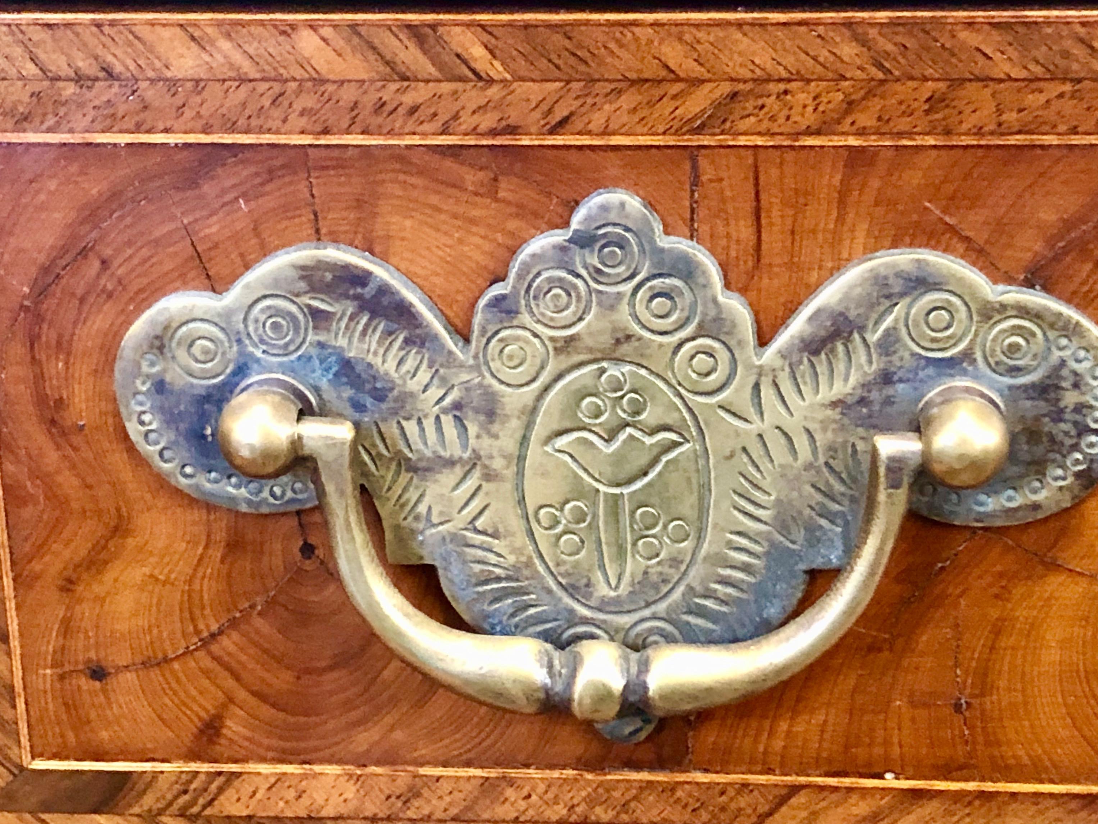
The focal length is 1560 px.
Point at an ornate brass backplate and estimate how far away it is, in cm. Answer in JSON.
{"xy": [626, 416], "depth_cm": 16.6}
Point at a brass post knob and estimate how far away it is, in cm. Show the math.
Location: (963, 435)
Endpoints: (955, 383), (971, 486)
Size in pixels = sqrt((971 - 955)^2 + (486 - 383)^2) = 104 px
Physical size: about 1.1 cm
Distance from the camera = focal length * physical size / size in pixels = 1560 * 1.1 / 104 = 16.5 cm
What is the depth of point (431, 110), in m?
0.16
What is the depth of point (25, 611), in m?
0.18
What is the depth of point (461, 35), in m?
0.16
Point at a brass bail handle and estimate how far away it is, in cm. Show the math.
Location: (612, 667)
Endpoints: (234, 467), (1000, 467)
Size in pixels = 1000 - 234 = 766 px
Physical size: about 8.0 cm
Distance from the camera = focal length * physical size / size in pixels = 1560 * 8.0 / 766 = 16.3 cm
